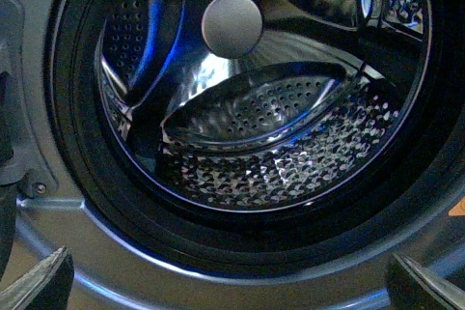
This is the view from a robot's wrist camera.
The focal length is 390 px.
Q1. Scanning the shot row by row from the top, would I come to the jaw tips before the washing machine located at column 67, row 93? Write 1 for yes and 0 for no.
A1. 0

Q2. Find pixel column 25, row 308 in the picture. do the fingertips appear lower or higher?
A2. higher

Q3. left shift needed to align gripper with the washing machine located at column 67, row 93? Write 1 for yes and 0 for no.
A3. 1

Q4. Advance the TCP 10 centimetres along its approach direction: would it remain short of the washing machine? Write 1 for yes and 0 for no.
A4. 1

